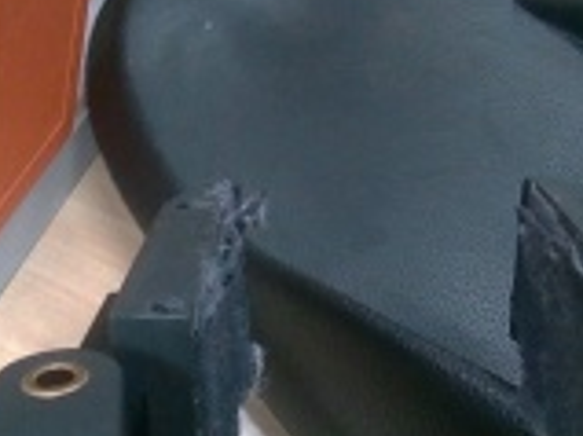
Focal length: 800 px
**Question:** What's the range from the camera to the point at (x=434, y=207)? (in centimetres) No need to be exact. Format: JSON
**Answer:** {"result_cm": 14}

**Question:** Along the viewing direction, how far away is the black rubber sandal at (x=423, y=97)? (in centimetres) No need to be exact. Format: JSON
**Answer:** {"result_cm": 16}

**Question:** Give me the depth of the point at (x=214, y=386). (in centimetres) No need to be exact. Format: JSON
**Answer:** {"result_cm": 8}

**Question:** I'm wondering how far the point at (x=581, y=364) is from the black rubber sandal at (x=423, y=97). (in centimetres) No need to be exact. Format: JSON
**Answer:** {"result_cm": 9}

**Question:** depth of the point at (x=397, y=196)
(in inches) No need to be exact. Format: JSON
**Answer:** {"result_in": 6}

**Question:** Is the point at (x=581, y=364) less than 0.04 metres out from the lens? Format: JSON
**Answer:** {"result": false}

